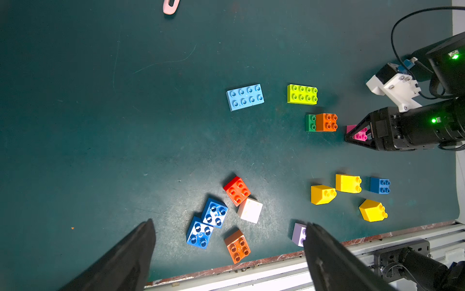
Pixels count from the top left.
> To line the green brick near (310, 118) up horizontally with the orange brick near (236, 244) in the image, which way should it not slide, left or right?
Right.
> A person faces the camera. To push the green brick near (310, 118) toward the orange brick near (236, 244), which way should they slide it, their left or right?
Right.
